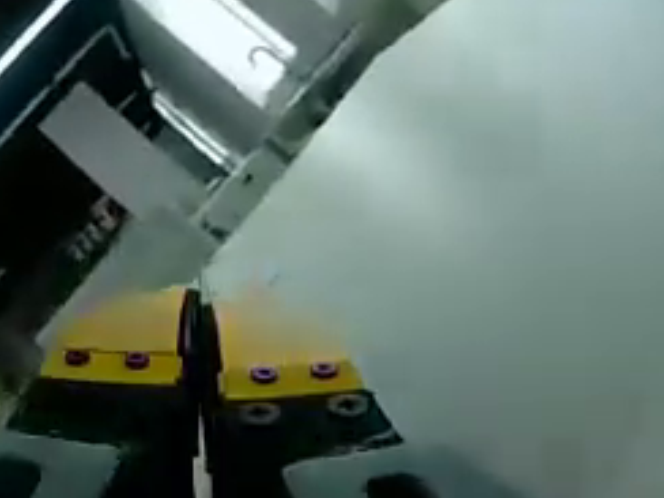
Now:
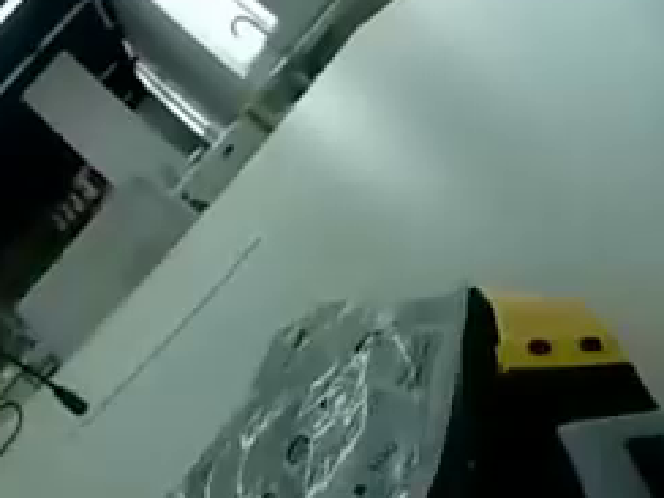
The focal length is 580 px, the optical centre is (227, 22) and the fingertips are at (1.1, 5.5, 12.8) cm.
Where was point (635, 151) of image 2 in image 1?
[653, 175]
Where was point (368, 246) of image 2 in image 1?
[389, 274]
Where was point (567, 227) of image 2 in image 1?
[585, 251]
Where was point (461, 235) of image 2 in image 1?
[480, 260]
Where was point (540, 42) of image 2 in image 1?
[560, 70]
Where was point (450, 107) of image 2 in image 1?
[468, 133]
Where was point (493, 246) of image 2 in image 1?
[510, 268]
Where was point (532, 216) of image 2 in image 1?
[551, 242]
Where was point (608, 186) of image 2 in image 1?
[626, 210]
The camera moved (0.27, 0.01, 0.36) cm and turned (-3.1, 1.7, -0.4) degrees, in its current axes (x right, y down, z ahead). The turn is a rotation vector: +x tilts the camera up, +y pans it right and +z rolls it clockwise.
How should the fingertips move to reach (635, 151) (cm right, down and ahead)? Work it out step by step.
In image 1: (653, 175)
Lens distortion: too large to triangulate
Estimated depth ~ 13.6 cm
Right of the camera ~ 12.0 cm
Down from the camera ~ 3.8 cm
Offset = (right, down, depth) - fingertips = (12.0, 3.8, 13.6) - (1.1, 5.5, 12.8) = (10.9, -1.7, 0.8) cm
Between the fingers? no
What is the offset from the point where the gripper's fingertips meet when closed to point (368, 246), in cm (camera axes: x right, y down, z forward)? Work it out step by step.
In image 1: (389, 274)
Lens distortion: too large to triangulate
Estimated depth ~ 27.2 cm
Right of the camera ~ 7.1 cm
Down from the camera ~ 11.3 cm
Offset = (right, down, depth) - fingertips = (7.1, 11.3, 27.2) - (1.1, 5.5, 12.8) = (6.0, 5.8, 14.4) cm
Between the fingers? no
